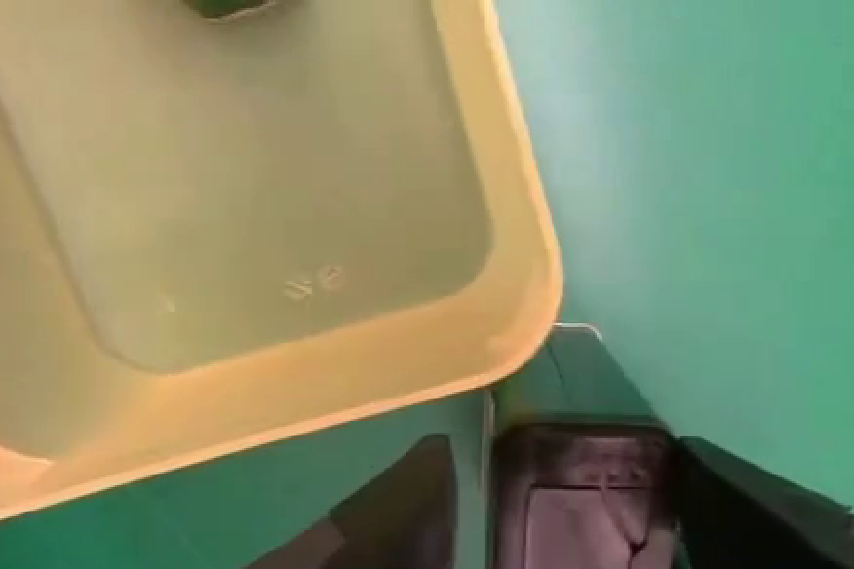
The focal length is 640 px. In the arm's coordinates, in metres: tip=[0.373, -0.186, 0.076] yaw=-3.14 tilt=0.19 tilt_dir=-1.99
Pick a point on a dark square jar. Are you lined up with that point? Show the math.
Dark square jar: at (580, 552)
Where the gripper would land: (569, 461)
Error right in the image ≈ 0.000 m
Error up in the image ≈ -0.013 m
Image right, in the arm's axes = (cos(yaw), sin(yaw)) = (cos(-3.14), sin(-3.14)) = (-1.000, -0.002)
Image up, in the arm's axes = (-sin(yaw), cos(yaw)) = (0.002, -1.000)
Move = error right * image right + error up * image up = 0.000 * (-1.000, -0.002) + (-0.013) * (0.002, -1.000) = (0.000, 0.013) m
Goal = tip + move = (0.373, -0.186) + (0.000, 0.013) = (0.373, -0.173) m
Distance to move = sqrt(0.000^2 + 0.013^2) = 0.013 m
Lined up (within 0.02 m)? 0.013 < 0.02, so yes
